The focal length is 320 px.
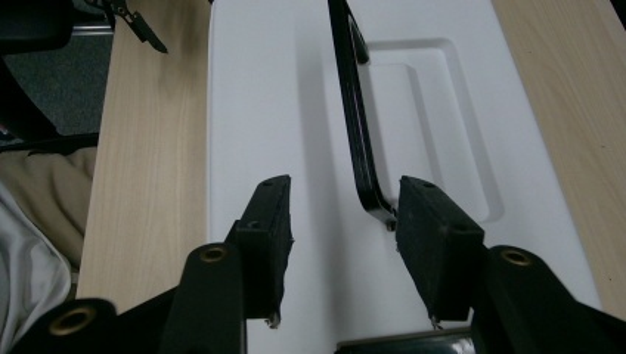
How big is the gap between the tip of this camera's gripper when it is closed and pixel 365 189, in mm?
13

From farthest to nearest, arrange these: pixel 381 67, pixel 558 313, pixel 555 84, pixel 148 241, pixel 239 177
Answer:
pixel 555 84
pixel 148 241
pixel 381 67
pixel 239 177
pixel 558 313

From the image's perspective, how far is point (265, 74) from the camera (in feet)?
0.60

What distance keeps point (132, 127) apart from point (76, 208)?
0.14m

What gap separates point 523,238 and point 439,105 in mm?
81

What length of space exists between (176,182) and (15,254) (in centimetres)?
20.0

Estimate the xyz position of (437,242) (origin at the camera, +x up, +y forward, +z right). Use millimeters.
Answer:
(-16, 75, 29)

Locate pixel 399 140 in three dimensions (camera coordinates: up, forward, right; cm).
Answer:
(1.9, 16.9, 4.6)

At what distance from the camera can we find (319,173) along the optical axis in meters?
0.16

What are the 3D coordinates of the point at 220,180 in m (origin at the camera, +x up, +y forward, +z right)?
(-0.002, 0.159, -0.046)

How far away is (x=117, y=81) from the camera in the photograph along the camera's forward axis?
0.35 m

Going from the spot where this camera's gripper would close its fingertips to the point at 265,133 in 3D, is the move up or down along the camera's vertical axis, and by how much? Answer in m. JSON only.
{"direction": "up", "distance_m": 0.029}

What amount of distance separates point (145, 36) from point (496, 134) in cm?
31.5

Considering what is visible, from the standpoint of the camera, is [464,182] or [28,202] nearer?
[464,182]

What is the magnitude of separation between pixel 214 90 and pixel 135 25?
0.616 feet

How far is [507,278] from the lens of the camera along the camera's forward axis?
0.206ft

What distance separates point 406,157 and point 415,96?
3.9 cm

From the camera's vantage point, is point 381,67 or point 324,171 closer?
point 324,171

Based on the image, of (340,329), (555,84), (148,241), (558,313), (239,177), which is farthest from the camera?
(555,84)

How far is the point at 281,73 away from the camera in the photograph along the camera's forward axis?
0.599 feet

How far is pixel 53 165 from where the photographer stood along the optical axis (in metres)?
0.39

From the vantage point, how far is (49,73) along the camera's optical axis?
1110 millimetres

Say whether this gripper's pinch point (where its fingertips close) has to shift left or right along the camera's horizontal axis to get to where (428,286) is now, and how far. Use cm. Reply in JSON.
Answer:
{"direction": "right", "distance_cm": 2.0}

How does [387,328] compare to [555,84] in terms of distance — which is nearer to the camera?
[387,328]

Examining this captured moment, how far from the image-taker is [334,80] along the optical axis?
7.06 inches

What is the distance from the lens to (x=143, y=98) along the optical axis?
1.115 ft

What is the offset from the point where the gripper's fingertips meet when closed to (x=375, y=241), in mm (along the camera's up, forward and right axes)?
(-23, 36, 20)
